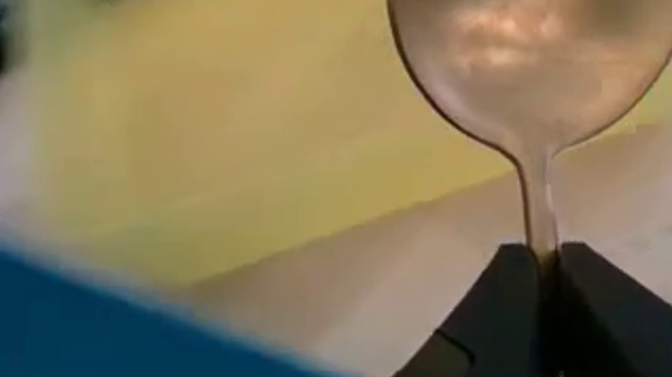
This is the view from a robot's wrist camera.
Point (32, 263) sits 23 cm from the camera.
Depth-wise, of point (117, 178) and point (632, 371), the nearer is point (632, 371).
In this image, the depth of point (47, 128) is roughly 26 cm.
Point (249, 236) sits 26 cm from the camera.
